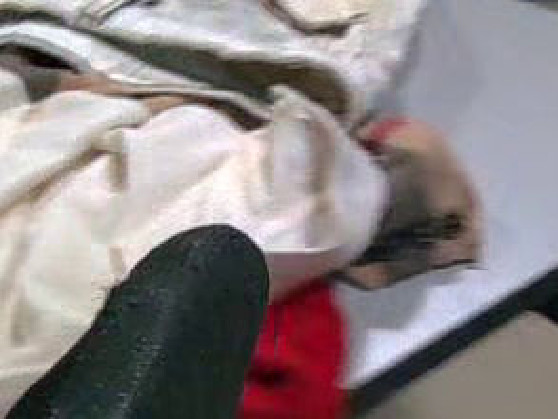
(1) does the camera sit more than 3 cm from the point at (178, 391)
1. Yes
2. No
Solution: 1. Yes
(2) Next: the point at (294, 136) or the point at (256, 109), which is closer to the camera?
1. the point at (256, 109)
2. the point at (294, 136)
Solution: 2. the point at (294, 136)
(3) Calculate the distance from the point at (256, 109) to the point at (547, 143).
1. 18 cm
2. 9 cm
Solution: 1. 18 cm
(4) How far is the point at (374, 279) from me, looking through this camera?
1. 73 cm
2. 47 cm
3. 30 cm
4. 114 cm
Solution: 3. 30 cm
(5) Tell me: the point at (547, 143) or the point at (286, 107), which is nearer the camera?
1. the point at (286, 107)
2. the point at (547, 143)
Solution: 1. the point at (286, 107)
